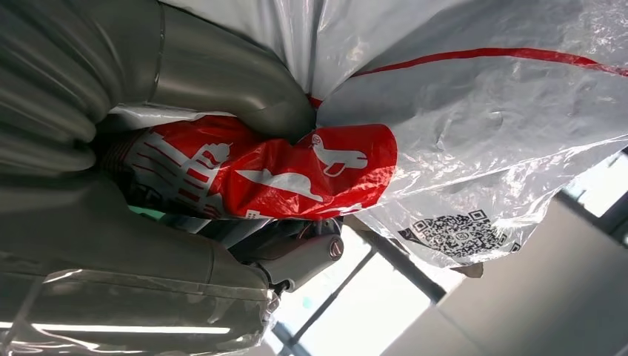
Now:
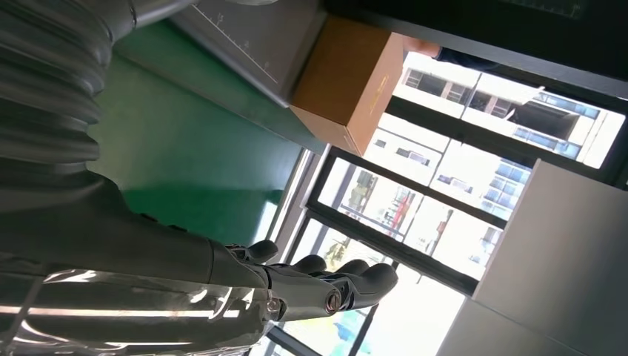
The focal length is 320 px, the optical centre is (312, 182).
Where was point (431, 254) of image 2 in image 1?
[408, 255]
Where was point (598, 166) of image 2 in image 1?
[599, 215]
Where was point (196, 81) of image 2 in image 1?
out of view
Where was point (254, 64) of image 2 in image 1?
out of view
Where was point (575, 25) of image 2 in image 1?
out of view
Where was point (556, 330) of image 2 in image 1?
out of view
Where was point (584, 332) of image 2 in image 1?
out of view
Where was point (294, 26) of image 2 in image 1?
out of view
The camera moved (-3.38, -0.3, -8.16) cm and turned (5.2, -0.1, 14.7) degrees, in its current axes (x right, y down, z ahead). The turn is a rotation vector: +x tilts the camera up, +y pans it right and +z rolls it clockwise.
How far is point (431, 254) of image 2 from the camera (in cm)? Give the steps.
Match in image 1: (408, 255)
Lens distortion: small
With the camera's turn undone = (408, 255) rotated by (-5.2, 0.1, -14.7) degrees = (430, 258)
Shift in y = 258 − 254 = 4 px, too small to triangulate
Depth ≈ 222.0 cm
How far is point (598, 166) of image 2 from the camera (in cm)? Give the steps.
Match in image 1: (599, 215)
Lens distortion: small
With the camera's turn undone = (599, 215) rotated by (-5.2, 0.1, -14.7) degrees = (604, 170)
Shift in x = 604 − 598 = 6 px, too small to triangulate
Depth ≈ 197.0 cm
